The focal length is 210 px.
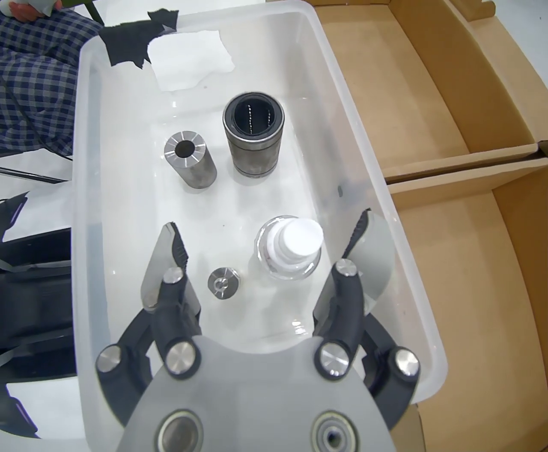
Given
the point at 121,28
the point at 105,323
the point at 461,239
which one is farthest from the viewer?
the point at 461,239

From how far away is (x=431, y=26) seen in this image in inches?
9.64

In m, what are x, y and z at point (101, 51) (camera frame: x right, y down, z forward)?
(-0.139, -0.142, 0.159)

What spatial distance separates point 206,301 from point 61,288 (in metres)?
0.52

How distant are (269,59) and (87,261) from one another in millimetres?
236

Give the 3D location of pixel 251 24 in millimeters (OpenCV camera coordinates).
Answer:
(-13, -170, 169)

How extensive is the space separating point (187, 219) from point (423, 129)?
1.010ft

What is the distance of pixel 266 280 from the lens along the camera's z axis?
0.680 ft

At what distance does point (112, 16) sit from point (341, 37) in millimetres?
361

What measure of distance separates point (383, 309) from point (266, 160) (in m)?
0.16

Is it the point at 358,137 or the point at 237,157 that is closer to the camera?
the point at 358,137

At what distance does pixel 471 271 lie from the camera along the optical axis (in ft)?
0.68

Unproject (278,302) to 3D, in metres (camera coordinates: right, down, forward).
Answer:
(0.012, 0.084, 0.202)

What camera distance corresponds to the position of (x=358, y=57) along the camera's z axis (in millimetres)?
272

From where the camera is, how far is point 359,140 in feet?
0.44

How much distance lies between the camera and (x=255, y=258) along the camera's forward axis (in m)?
0.21

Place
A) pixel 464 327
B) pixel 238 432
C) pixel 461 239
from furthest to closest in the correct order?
pixel 461 239, pixel 464 327, pixel 238 432

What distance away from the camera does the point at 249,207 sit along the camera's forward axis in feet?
0.74

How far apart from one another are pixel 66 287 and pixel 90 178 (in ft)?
1.79

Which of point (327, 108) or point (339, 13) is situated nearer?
point (327, 108)

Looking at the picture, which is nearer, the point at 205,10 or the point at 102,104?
the point at 102,104

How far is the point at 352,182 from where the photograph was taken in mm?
150

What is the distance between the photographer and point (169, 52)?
178mm
